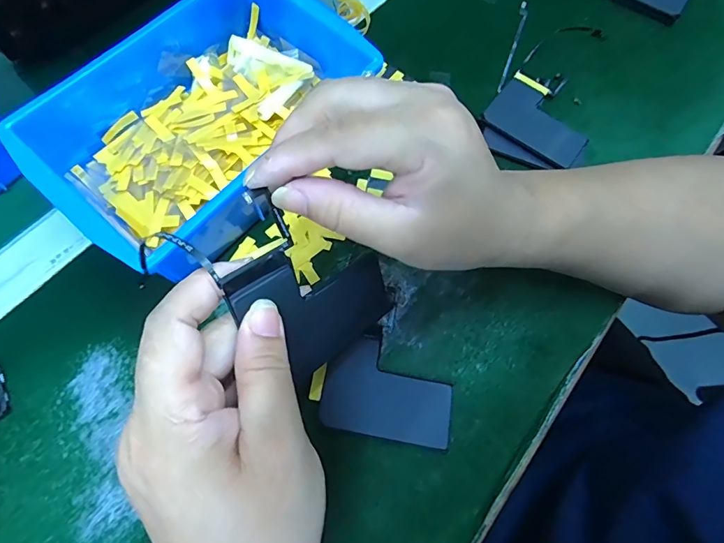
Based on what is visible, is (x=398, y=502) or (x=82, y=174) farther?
(x=82, y=174)

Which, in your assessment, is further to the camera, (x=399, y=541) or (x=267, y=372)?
(x=399, y=541)

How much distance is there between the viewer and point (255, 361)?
150mm

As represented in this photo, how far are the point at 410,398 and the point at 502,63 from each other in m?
0.28

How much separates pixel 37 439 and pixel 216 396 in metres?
0.17

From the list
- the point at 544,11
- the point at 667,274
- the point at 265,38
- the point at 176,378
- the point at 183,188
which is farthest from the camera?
the point at 544,11

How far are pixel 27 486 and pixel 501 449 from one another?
10.36 inches

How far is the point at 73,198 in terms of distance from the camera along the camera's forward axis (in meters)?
0.21

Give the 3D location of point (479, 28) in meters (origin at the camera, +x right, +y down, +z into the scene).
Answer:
(0.103, -0.215, 0.345)

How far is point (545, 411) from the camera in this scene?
0.25 metres

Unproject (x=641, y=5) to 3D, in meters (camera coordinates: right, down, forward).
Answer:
(0.262, -0.250, 0.367)

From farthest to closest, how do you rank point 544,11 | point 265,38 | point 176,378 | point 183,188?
point 544,11, point 265,38, point 183,188, point 176,378

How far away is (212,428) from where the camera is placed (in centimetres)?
13.2

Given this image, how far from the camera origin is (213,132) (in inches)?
10.49

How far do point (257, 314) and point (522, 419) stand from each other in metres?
0.18

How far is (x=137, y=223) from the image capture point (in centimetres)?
25.8

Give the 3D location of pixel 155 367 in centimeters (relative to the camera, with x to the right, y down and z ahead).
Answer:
(-6.6, 3.0, 13.1)

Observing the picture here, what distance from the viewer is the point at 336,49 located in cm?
26.7

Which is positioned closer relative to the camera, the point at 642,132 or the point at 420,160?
the point at 420,160

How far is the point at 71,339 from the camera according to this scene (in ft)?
0.84

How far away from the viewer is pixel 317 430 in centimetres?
24.1

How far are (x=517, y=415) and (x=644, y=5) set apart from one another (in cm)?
39.4

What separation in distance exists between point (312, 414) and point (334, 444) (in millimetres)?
20
